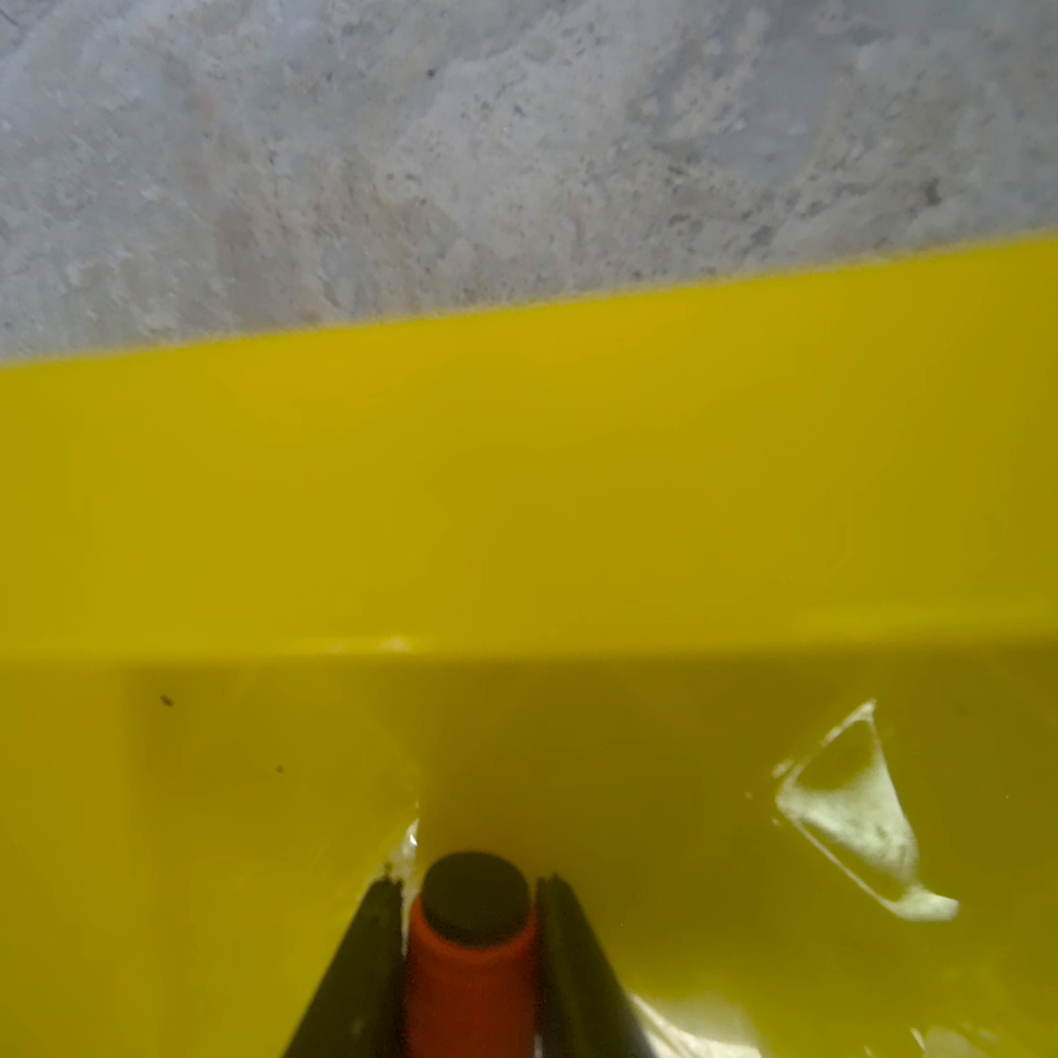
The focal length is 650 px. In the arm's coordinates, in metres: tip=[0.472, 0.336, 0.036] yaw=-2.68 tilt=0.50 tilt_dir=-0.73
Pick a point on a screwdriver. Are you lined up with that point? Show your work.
Screwdriver: at (471, 978)
Spot straight below the gripper: (467, 913)
Error right in the image ≈ 0.004 m
Error up in the image ≈ 0.004 m
Image right, in the arm's axes = (cos(yaw), sin(yaw)) = (cos(-2.68), sin(-2.68)) = (-0.895, -0.445)
Image up, in the arm's axes = (-sin(yaw), cos(yaw)) = (0.445, -0.895)
Move = error right · image right + error up · image up = 0.004 · (-0.895, -0.445) + 0.004 · (0.445, -0.895) = (-0.002, -0.005) m
Target = tip + move = (0.472, 0.336) + (-0.002, -0.005) = (0.470, 0.331) m
Distance to move = √((-0.002)² + (-0.005)²) = 0.005 m
Lined up (within 0.02 m)? 0.005 < 0.02, so yes
